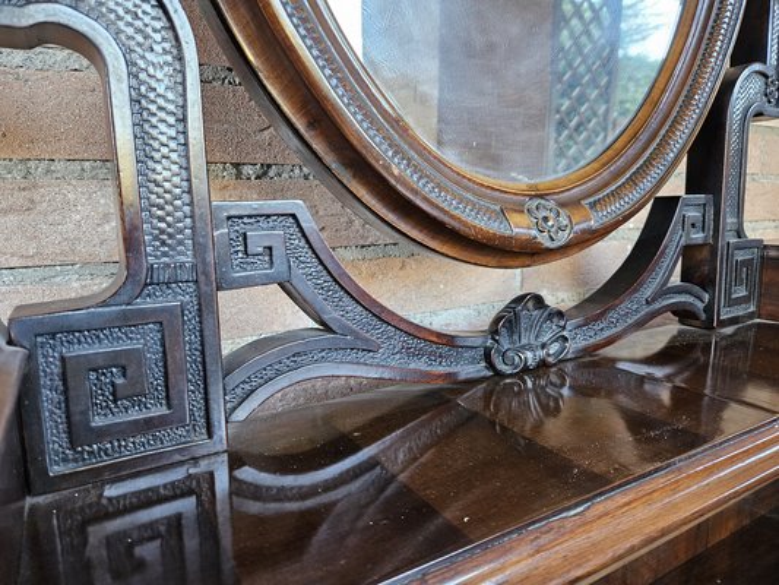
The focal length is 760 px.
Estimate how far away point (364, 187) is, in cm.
60.8
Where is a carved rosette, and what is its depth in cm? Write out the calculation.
Pixel: (526, 335)
Endpoints: (487, 360), (563, 313)
Apparent size = √((563 - 487)² + (360 - 313)²) = 89 px
True size ≈ 8.2 cm
Distance from the camera = focal length · true size / apparent size = 760 · 8.2 / 89 = 70.0 cm
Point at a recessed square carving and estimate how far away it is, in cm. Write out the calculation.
Pixel: (107, 391)
Endpoints: (27, 443), (184, 341)
Apparent size = √((184 - 27)² + (443 - 341)²) = 187 px
True size ≈ 12.8 cm
Distance from the camera = focal length · true size / apparent size = 760 · 12.8 / 187 = 52.0 cm
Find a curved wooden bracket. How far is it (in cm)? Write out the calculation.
Pixel: (407, 341)
Endpoints: (222, 288), (705, 293)
Apparent size = √((705 - 222)² + (293 - 288)²) = 483 px
True size ≈ 39.3 cm
Distance from the camera = focal length · true size / apparent size = 760 · 39.3 / 483 = 61.8 cm
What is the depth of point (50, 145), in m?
0.62
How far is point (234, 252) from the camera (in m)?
0.56
